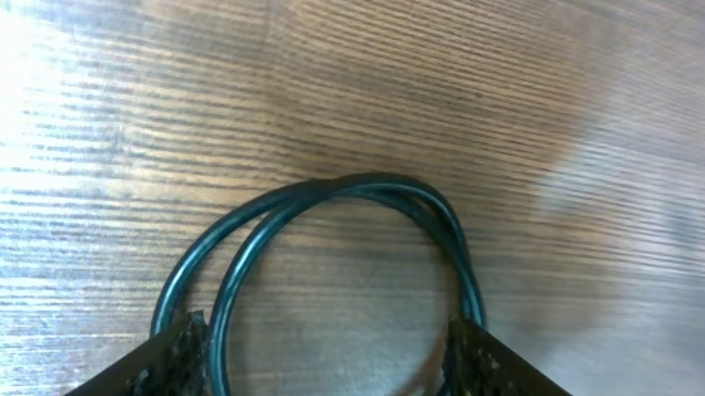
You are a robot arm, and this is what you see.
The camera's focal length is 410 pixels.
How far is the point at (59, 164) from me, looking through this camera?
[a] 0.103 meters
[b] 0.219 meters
[a]
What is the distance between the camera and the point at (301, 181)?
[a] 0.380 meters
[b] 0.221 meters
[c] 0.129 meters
[c]
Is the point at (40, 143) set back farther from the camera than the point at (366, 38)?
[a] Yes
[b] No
[b]
